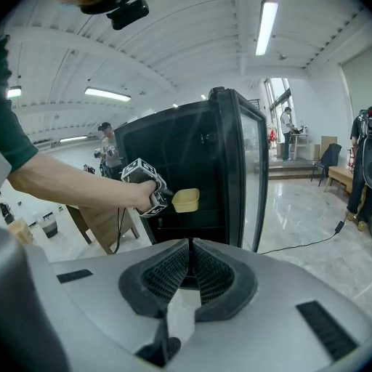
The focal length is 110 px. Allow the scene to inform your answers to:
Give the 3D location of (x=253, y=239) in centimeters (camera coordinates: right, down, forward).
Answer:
(47.0, 38.3, 65.1)

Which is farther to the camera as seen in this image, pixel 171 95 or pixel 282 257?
pixel 171 95

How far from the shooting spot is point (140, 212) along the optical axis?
28.6 centimetres

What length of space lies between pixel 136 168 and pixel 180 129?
0.190 m

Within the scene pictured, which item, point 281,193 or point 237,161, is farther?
point 281,193

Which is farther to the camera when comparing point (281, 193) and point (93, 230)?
point (281, 193)

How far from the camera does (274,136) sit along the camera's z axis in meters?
4.527

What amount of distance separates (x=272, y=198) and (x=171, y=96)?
3.737 m

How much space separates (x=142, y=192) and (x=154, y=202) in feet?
0.143

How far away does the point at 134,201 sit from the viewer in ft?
0.834

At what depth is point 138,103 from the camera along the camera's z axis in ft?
9.773

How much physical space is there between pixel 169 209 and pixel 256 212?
49.9 cm

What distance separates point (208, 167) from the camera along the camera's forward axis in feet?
1.302

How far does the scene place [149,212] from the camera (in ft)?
0.951

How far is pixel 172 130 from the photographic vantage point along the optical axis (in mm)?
343

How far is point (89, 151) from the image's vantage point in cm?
404.7

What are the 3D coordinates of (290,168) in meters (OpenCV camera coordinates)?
(2.587, -0.426, 2.053)

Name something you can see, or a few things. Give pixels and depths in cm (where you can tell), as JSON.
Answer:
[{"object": "fridge", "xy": [196, 168], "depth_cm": 40.9}, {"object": "container", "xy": [185, 200]}]
